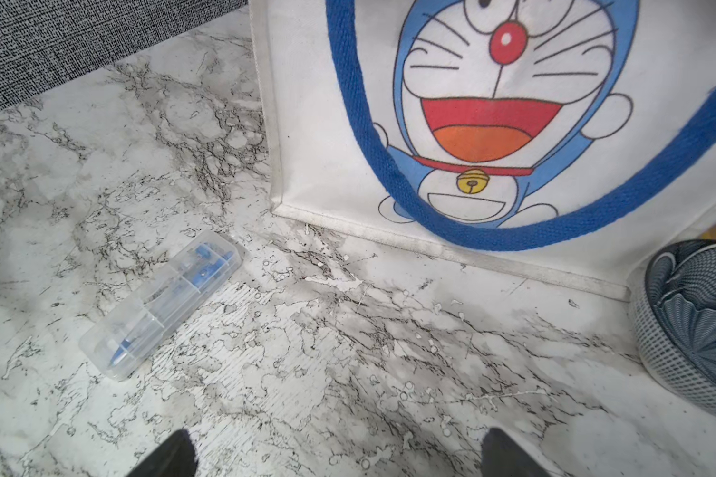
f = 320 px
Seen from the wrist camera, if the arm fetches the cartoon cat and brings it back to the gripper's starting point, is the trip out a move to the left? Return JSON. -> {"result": "no"}
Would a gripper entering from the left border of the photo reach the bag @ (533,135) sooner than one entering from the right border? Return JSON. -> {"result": "no"}
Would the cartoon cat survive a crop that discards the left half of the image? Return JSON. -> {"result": "yes"}
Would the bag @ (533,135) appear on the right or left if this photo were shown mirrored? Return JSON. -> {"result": "left"}
